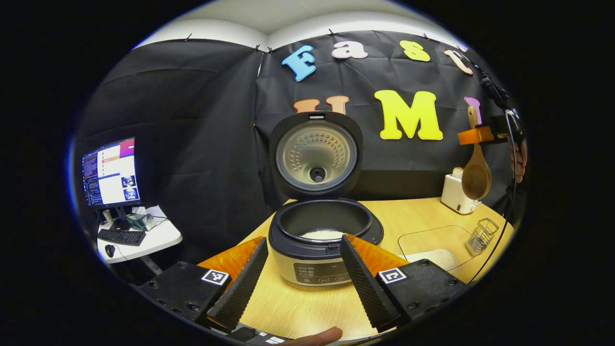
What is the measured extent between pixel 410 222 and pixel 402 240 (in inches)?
5.18

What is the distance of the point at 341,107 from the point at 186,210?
1.024m

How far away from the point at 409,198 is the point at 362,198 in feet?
0.834

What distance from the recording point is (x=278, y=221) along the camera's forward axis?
0.266m

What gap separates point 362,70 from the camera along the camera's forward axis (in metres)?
0.585

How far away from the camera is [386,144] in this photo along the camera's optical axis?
622 mm

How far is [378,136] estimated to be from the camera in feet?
2.069

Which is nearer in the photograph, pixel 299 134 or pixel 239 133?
pixel 299 134

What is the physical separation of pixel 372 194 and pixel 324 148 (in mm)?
504

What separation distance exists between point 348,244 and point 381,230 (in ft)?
0.411

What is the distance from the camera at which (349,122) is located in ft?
0.930

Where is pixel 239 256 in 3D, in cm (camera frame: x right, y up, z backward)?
(-5.2, -7.3, -9.6)

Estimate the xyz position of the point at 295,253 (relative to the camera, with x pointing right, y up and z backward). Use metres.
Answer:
(-0.014, -0.123, -0.182)

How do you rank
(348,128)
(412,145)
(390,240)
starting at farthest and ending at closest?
(412,145), (390,240), (348,128)

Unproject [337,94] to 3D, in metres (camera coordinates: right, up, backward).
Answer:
(0.162, 0.471, -0.681)

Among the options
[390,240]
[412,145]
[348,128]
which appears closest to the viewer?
[348,128]

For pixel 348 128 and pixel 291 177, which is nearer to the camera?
pixel 348 128

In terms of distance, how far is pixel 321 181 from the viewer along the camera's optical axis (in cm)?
36.5

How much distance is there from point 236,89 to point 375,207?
42.80 inches

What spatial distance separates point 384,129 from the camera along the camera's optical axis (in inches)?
24.07

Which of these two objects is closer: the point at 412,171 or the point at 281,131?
the point at 281,131

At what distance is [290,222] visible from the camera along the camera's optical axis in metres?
0.312

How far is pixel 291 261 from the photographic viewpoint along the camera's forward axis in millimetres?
185
